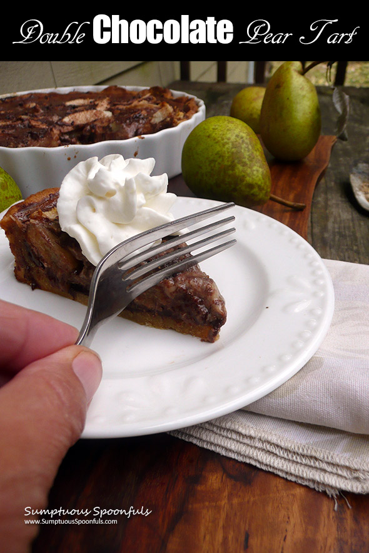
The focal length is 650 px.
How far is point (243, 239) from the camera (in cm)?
39.8
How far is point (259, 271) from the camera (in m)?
0.371
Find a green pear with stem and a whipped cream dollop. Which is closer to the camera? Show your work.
Green pear with stem: at (227, 163), depth ≈ 45.4 cm
Whipped cream dollop: at (111, 202), depth ≈ 35.0 cm
Depths: 35.0 < 45.4
Closer: whipped cream dollop
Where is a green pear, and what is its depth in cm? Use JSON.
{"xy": [290, 114], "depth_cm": 53.5}
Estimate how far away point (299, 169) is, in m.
0.556
